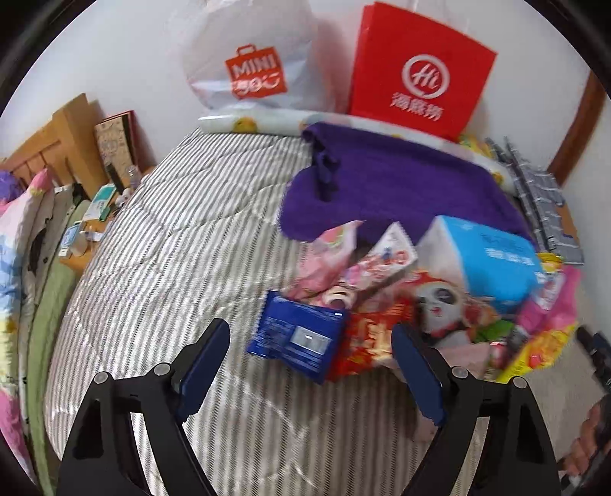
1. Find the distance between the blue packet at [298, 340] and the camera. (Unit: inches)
About 5.7 in from the camera.
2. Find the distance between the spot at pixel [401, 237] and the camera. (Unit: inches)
About 7.6 in from the camera.
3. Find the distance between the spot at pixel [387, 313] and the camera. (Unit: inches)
About 5.3 in from the camera.
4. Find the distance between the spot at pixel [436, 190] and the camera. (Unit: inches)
About 12.0 in from the camera.
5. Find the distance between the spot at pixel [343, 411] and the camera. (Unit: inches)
About 5.4 in from the camera.
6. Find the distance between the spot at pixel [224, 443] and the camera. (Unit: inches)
About 4.4 in from the camera.
